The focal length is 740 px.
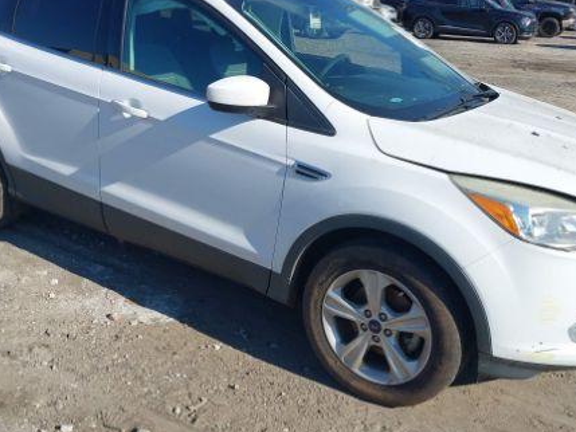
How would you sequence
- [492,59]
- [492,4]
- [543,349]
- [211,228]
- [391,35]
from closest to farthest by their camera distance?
1. [543,349]
2. [211,228]
3. [391,35]
4. [492,59]
5. [492,4]

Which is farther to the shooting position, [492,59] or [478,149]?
[492,59]

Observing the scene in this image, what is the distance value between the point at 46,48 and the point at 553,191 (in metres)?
2.88

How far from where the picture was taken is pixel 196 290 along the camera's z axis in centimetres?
431

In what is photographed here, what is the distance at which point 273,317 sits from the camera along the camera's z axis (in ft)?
13.4

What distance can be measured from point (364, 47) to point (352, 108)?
0.89 meters

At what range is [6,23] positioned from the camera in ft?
14.6

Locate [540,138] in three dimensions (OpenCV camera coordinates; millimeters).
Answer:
(1145, -352, 3375)

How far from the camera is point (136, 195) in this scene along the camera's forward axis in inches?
152

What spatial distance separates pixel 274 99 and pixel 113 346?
146 cm

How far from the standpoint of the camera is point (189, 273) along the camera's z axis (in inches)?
177

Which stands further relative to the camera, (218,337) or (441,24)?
(441,24)

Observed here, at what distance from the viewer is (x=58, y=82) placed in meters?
4.07

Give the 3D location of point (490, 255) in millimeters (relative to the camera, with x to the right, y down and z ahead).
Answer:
(789, 153, 2915)

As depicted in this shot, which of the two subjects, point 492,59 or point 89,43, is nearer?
point 89,43

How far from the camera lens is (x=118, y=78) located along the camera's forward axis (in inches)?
152

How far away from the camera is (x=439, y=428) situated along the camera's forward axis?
3.23 metres

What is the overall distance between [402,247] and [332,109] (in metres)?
0.68

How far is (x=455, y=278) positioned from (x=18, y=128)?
274cm

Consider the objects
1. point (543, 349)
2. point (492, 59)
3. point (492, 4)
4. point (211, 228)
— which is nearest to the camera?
point (543, 349)

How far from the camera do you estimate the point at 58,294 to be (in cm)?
416

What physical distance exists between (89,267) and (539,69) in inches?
556

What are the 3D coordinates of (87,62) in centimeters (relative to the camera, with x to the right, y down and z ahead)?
(-110, -84, 400)
